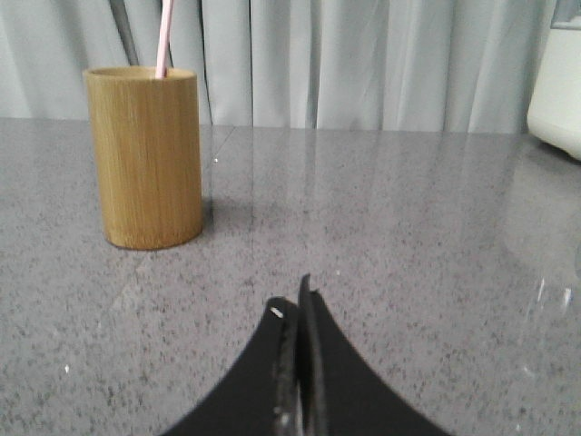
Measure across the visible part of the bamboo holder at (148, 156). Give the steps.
Real size ≈ 7.6 cm
Edge pixels: (95, 160), (198, 154)
Apparent size = sqrt((198 - 95)^2 + (160 - 154)^2) = 103 px
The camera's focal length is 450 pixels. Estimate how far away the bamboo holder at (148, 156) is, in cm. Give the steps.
Distance = focal length * real size / apparent size = 450 * 7.6 / 103 = 33.2 cm
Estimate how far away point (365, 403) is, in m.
0.07
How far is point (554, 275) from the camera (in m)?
0.33
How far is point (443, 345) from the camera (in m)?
0.26
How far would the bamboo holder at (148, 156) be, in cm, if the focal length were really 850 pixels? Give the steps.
Distance = focal length * real size / apparent size = 850 * 7.6 / 103 = 62.7 cm
